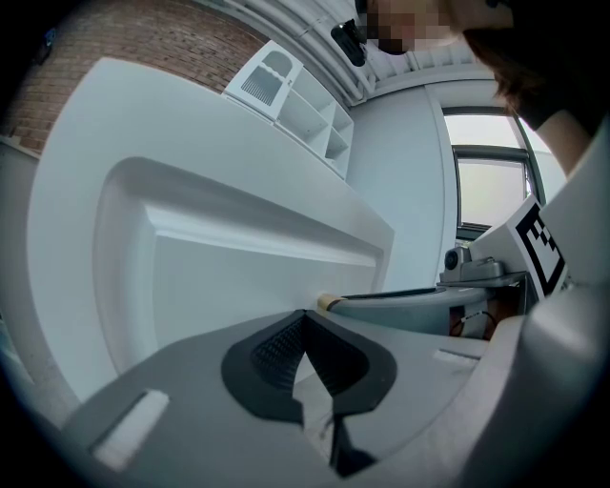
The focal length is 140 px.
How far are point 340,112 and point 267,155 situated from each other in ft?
4.86

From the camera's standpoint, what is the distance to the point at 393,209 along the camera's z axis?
45.04 inches

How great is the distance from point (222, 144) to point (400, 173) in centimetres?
151.5

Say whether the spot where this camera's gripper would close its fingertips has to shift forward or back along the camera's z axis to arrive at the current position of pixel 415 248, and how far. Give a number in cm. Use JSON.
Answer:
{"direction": "forward", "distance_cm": 86.5}

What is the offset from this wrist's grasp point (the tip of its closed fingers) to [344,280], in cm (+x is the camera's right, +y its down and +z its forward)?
(3.5, -1.1, 4.1)

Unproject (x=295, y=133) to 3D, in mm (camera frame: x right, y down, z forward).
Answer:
(-70, -864, 994)

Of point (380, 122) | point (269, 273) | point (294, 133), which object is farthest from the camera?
point (380, 122)

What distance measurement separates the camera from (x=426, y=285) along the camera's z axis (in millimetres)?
872

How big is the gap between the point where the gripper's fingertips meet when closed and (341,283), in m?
0.05

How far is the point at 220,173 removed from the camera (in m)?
0.07

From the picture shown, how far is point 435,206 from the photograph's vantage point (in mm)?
896

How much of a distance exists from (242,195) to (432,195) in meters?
1.40

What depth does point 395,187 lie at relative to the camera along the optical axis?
1147mm

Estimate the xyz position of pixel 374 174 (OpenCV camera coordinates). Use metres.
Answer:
(0.704, -0.680, 1.304)

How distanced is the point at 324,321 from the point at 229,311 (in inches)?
2.57

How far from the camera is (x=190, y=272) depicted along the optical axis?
0.07 m

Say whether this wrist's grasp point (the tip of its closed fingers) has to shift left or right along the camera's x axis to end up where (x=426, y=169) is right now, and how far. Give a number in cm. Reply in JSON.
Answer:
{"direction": "right", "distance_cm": 105.5}

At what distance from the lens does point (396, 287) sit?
1026 millimetres

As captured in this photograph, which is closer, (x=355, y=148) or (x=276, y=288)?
(x=276, y=288)

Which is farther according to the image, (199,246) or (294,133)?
(294,133)

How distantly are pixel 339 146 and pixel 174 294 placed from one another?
141.6 centimetres

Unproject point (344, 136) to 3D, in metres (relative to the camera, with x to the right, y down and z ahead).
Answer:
(0.374, -0.987, 1.152)

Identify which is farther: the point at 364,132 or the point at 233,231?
the point at 364,132

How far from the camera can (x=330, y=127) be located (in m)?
0.91

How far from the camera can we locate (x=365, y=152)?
139.2 cm

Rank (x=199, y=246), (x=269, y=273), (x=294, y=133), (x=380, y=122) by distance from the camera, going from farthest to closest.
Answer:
(x=380, y=122) → (x=294, y=133) → (x=269, y=273) → (x=199, y=246)

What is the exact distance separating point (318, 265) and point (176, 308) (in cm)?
11.4
